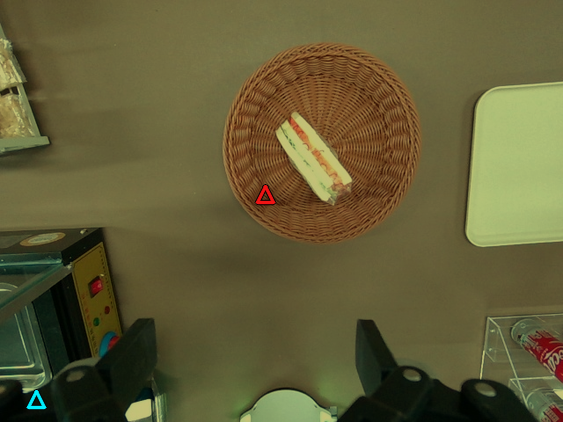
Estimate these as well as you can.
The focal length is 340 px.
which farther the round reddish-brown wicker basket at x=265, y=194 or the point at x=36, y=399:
the round reddish-brown wicker basket at x=265, y=194
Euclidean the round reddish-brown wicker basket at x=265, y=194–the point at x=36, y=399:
47.2 cm
